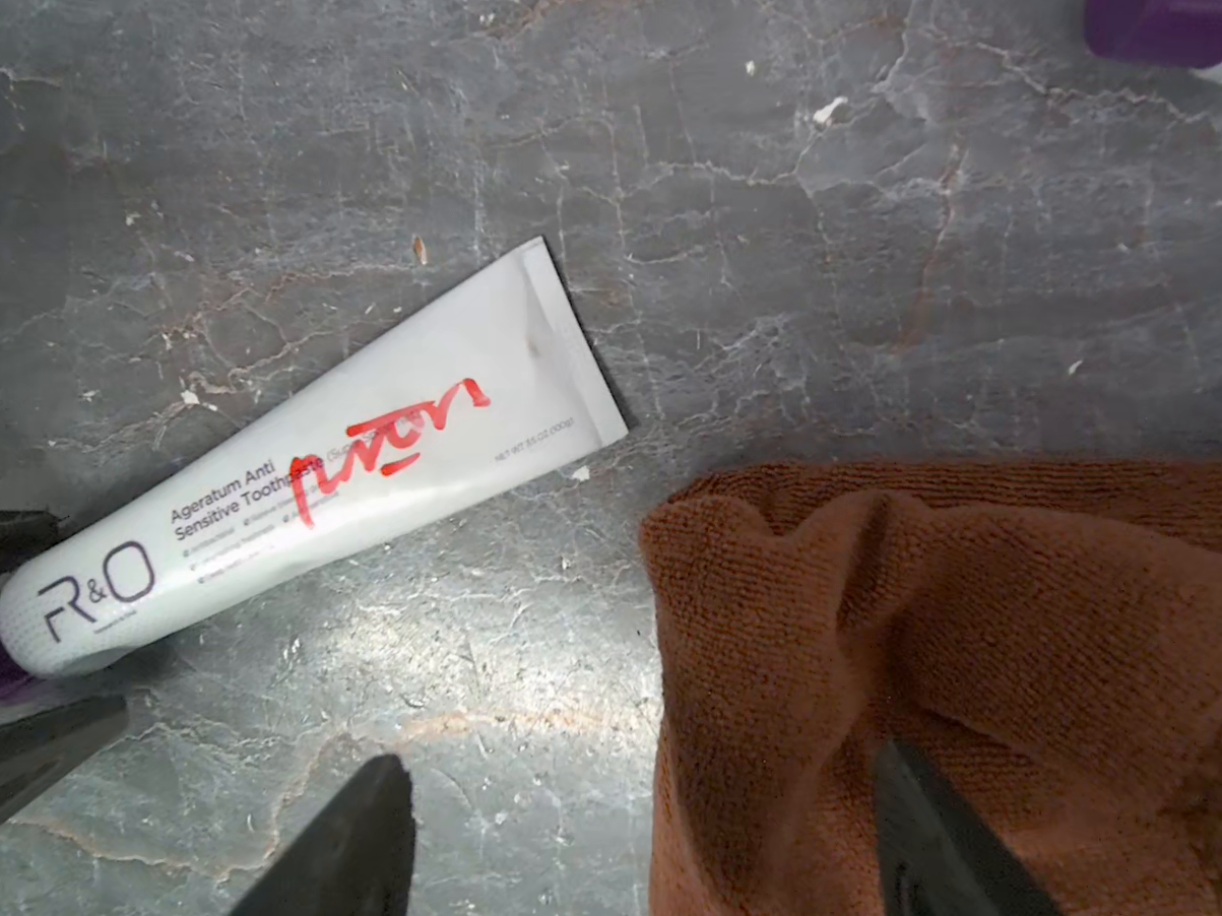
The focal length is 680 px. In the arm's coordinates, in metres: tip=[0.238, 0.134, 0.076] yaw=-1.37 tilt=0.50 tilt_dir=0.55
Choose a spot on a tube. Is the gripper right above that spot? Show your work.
Tube: pixel (471, 400)
Spot straight below the gripper: (665, 750)
Error right in the image ≈ -0.055 m
Error up in the image ≈ 0.058 m
Image right, in the arm's axes = (cos(yaw), sin(yaw)) = (cos(-1.37), sin(-1.37)) = (0.199, -0.980)
Image up, in the arm's axes = (-sin(yaw), cos(yaw)) = (0.980, 0.199)
Move = error right × image right + error up × image up = -0.055 × (0.199, -0.980) + 0.058 × (0.980, 0.199) = (0.046, 0.065) m
New position = tip + move = (0.238, 0.134) + (0.046, 0.065) = (0.284, 0.199) m
Length of the move = √(0.046² + 0.065²) = 0.080 m
Lined up (within 0.02 m)? 0.080 ≥ 0.02, so no
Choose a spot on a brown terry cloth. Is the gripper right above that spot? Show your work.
Brown terry cloth: pixel (1175, 654)
Spot straight below the gripper: (665, 750)
Error right in the image ≈ 0.077 m
Error up in the image ≈ 0.020 m
Image right, in the arm's axes = (cos(yaw), sin(yaw)) = (cos(-1.37), sin(-1.37)) = (0.199, -0.980)
Image up, in the arm's axes = (-sin(yaw), cos(yaw)) = (0.980, 0.199)
Move = error right × image right + error up × image up = 0.077 × (0.199, -0.980) + 0.020 × (0.980, 0.199) = (0.035, -0.071) m
New position = tip + move = (0.238, 0.134) + (0.035, -0.071) = (0.273, 0.063) m
Length of the move = √(0.035² + (-0.071)²) = 0.079 m
Lined up (within 0.02 m)? 0.079 ≥ 0.02, so no
